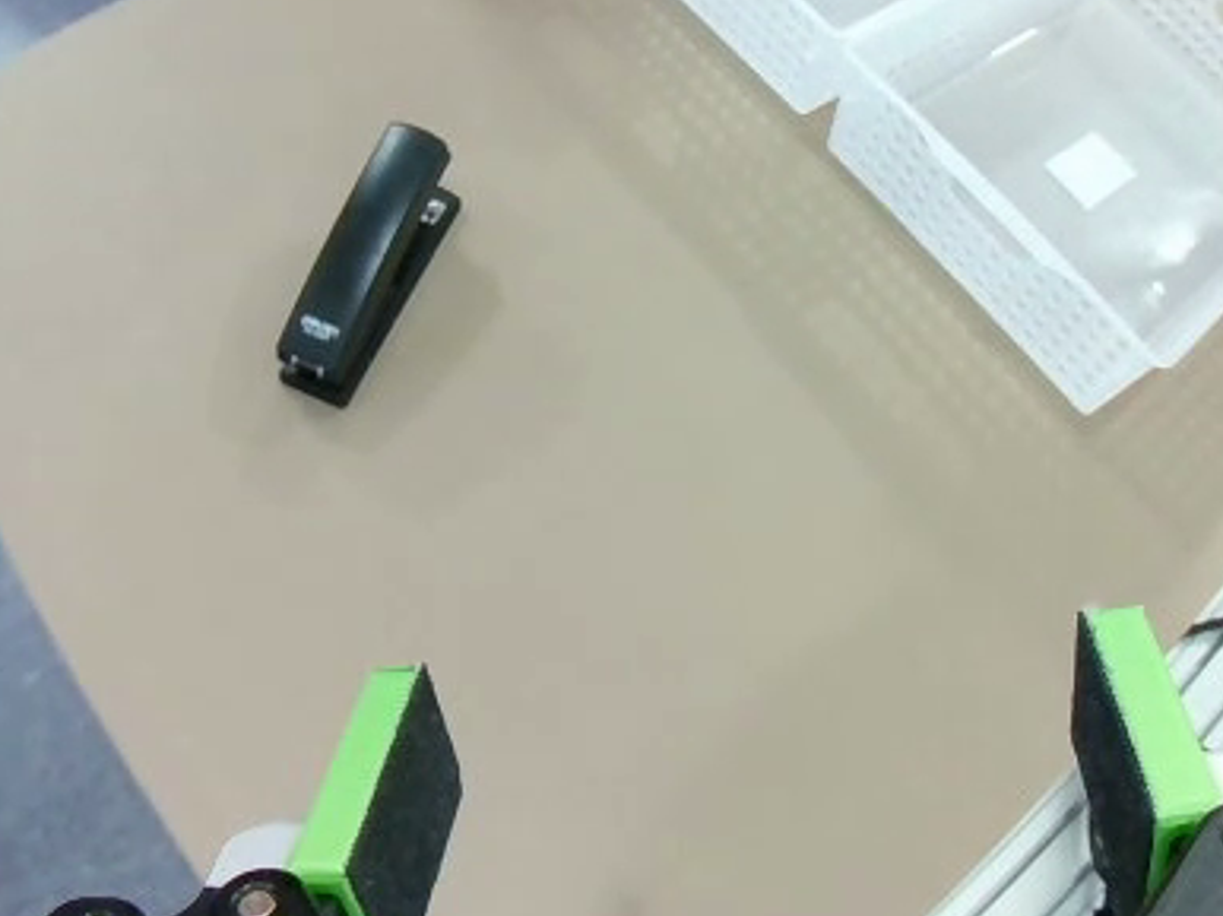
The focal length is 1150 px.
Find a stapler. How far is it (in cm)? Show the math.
Position in the image: (362, 264)
Opposite edges: (302, 389), (440, 136)
Apparent size = √((440 - 302)² + (389 - 136)²) = 288 px
Physical size ≈ 12.2 cm
Depth = focal length · physical size / apparent size = 1150 · 12.2 / 288 = 48.7 cm
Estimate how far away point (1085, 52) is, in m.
0.661
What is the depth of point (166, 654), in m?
0.417
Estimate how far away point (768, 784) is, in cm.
42.9
